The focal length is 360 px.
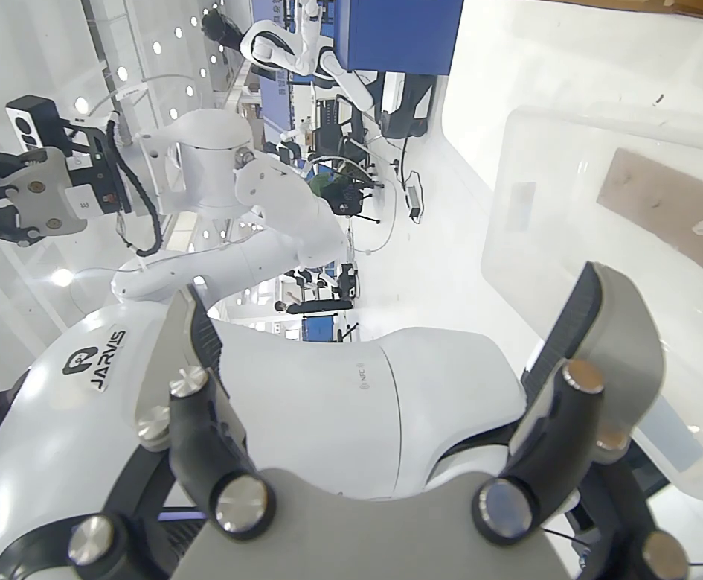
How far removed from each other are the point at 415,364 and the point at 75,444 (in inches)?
14.89

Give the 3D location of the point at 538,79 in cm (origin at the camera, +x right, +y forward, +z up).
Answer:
(24.4, 42.3, 26.9)

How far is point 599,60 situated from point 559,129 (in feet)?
0.258

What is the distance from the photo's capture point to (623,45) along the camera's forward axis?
306 mm

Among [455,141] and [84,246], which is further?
[84,246]

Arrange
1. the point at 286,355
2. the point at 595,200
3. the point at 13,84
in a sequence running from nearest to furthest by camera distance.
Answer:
the point at 595,200 → the point at 286,355 → the point at 13,84

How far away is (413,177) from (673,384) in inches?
97.59

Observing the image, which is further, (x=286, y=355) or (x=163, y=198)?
(x=286, y=355)

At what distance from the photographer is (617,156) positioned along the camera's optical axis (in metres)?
0.329

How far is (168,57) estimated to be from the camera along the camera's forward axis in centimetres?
589.7

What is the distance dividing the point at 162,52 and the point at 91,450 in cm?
745.2

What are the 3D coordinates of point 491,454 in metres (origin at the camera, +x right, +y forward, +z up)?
(0.190, 0.475, -0.218)

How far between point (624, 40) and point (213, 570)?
0.471 metres

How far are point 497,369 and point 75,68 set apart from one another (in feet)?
19.570

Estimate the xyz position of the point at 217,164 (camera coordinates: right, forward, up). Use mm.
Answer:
(-130, 353, 125)

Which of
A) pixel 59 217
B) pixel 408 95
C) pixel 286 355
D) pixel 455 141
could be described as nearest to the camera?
pixel 59 217

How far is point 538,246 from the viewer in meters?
0.438

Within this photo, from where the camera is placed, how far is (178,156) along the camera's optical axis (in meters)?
0.347

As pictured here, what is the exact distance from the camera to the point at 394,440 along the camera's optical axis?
1.462 ft

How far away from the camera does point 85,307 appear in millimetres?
4583

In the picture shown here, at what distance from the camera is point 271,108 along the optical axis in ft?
17.123

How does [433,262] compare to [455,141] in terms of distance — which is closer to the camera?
[455,141]

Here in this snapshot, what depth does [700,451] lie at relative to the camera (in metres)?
0.271
